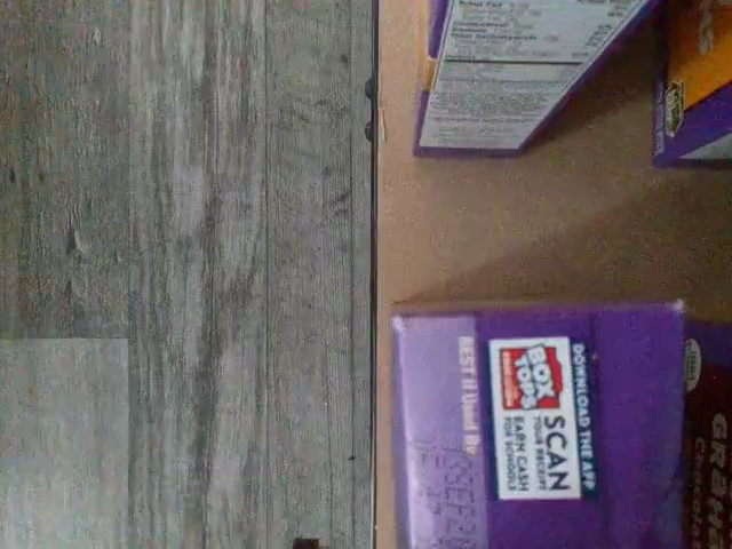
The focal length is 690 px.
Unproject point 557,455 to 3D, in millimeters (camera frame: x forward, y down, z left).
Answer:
(107, 26, -28)

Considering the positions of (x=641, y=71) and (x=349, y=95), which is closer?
(x=641, y=71)

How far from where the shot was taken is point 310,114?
384 mm

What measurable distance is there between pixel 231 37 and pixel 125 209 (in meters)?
0.112

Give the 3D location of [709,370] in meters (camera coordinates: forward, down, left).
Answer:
(0.262, 0.031, -0.126)

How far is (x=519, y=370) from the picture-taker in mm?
108

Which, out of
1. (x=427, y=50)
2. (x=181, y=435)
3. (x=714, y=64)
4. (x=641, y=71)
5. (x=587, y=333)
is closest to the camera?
(x=587, y=333)

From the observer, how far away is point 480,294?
311mm

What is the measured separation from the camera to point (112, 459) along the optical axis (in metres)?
0.382

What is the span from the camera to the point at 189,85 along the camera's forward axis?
384mm

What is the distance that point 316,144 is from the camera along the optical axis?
0.383 metres

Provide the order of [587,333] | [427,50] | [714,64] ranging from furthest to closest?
1. [714,64]
2. [427,50]
3. [587,333]

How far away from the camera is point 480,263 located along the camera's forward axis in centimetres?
31.1

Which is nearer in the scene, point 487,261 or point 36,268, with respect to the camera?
point 487,261

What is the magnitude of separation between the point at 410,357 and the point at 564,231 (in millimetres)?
217

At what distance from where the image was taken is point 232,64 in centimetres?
38.4

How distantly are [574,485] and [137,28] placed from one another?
1.201 ft

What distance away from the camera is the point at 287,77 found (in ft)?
1.259

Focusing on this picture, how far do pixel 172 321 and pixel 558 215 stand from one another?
21.4cm

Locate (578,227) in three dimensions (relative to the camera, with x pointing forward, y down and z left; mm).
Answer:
(309, -27, -91)

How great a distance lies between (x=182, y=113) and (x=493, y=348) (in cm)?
32.1

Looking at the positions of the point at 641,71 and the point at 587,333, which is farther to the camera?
the point at 641,71
